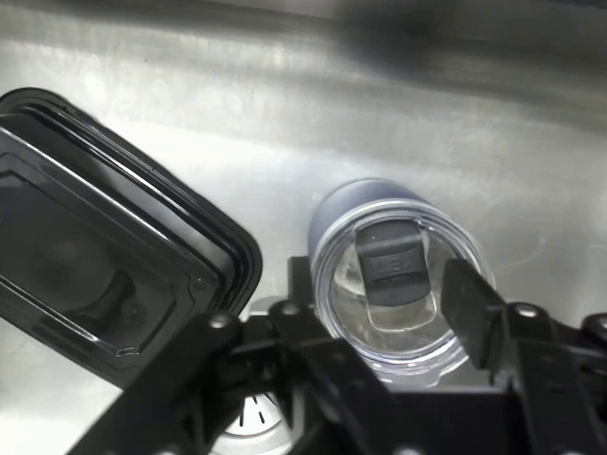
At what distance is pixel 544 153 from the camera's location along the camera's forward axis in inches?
12.55

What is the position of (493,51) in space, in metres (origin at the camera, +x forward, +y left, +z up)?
(0.306, -0.124, 0.115)

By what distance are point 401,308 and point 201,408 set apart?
160 millimetres

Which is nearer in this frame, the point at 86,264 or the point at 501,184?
the point at 86,264

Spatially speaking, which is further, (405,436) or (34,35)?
(34,35)

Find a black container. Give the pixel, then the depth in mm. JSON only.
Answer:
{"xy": [82, 234], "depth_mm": 281}

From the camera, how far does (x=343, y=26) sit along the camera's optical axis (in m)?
0.303

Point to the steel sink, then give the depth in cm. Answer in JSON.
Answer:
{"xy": [575, 265], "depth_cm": 33.4}

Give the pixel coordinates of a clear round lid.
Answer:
(399,320)

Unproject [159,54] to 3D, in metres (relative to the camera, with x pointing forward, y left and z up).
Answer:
(0.308, 0.096, 0.116)

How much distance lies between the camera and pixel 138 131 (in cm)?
31.9

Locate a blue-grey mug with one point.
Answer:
(329, 206)

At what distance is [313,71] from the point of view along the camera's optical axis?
310mm

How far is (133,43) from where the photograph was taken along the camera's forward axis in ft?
1.007

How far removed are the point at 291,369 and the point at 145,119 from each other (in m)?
0.259

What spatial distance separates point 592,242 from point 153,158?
0.314 metres

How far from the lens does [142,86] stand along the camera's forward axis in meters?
0.313

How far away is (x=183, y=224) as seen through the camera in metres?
0.299

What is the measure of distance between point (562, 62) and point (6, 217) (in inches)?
14.40

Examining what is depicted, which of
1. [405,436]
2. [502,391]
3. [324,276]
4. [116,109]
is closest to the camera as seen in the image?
[405,436]

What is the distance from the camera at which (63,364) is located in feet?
1.165
